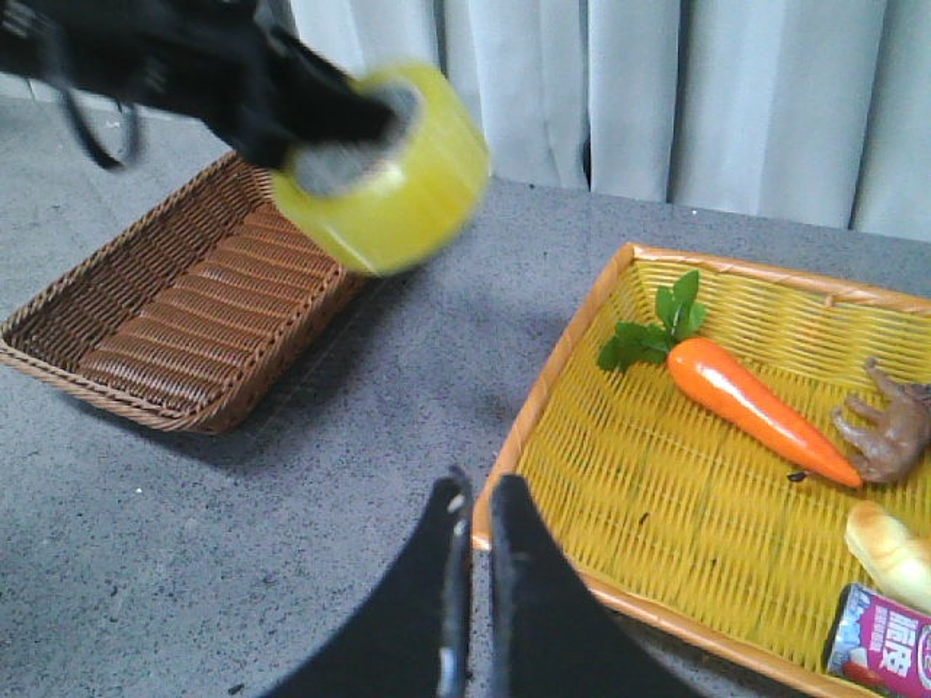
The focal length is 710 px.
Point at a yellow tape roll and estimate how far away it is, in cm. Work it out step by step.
Location: (412, 195)
Edges: (325, 247), (457, 100)
Apparent span = √((457 - 325)² + (247 - 100)²) = 198 px
Real span ≈ 10.0 cm
Distance = focal length × real span / apparent span = 710 × 10.0 / 198 = 35.9 cm
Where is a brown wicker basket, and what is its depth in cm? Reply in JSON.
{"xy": [172, 327], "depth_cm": 64.2}
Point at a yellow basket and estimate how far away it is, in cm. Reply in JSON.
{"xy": [677, 516], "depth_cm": 45.3}
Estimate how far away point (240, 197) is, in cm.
75.6
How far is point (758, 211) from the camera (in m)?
0.68
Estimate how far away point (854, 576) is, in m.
0.41
